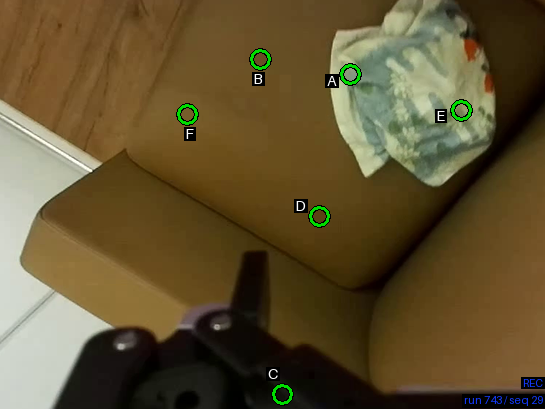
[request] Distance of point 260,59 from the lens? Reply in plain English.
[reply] That's 79.9 cm.
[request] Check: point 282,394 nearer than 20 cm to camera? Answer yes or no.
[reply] Yes.
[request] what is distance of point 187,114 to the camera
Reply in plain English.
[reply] I'd estimate 86.5 cm.
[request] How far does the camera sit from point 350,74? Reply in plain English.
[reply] Around 73.9 cm.
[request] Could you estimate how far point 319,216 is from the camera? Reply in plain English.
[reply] Its depth is about 88.8 cm.
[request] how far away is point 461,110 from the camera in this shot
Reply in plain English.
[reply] Looks like 74.1 cm.
